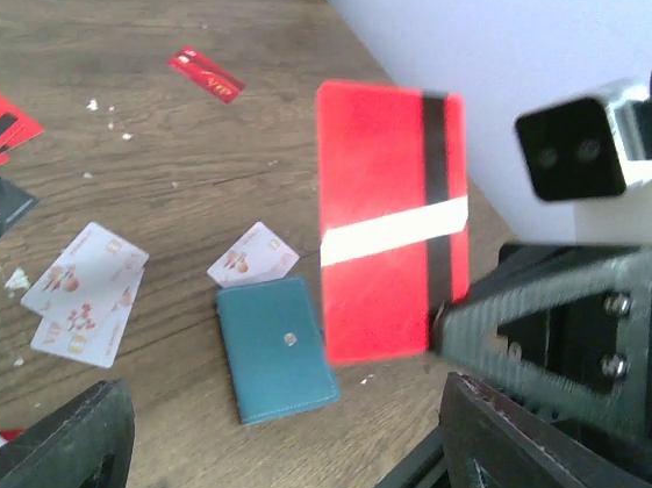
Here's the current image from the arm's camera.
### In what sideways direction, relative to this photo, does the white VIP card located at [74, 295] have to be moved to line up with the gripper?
Right

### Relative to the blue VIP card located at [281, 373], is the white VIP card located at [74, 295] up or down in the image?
Up

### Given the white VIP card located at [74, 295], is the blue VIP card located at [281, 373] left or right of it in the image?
Right

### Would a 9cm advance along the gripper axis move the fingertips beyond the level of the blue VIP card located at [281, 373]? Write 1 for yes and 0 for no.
0

